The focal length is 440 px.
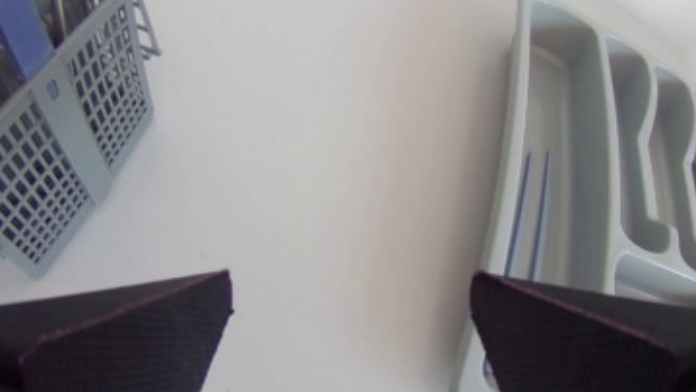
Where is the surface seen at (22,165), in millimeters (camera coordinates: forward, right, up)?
(166, -153, 11)

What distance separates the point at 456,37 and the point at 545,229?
7.88 inches

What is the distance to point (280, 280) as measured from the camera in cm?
25.1

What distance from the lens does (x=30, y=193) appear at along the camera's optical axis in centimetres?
17.8

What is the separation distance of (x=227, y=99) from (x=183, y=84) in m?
0.038

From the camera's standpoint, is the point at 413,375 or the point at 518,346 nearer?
the point at 518,346

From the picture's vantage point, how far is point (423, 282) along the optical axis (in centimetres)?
26.6

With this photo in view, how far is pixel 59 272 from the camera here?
22.3cm

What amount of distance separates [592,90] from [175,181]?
338mm

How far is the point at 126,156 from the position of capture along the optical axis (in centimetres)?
26.2

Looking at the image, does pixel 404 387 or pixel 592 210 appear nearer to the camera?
pixel 404 387

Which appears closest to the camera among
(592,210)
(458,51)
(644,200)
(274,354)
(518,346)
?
(518,346)

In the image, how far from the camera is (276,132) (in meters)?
0.299

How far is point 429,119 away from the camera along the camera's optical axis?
0.331 metres

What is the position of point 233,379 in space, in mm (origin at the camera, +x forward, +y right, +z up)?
(219, -62, -99)

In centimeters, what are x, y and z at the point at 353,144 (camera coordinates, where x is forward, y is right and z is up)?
(30.6, 0.4, 3.6)

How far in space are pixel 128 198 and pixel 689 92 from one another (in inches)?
20.21

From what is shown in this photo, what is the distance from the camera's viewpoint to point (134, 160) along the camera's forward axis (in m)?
0.268

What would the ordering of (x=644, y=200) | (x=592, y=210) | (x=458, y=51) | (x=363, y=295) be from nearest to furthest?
(x=363, y=295) < (x=592, y=210) < (x=644, y=200) < (x=458, y=51)

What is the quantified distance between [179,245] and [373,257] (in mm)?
117

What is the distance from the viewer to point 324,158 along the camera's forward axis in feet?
0.973

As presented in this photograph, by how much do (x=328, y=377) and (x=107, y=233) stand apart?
0.512ft

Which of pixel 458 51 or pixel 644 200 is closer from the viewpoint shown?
pixel 644 200
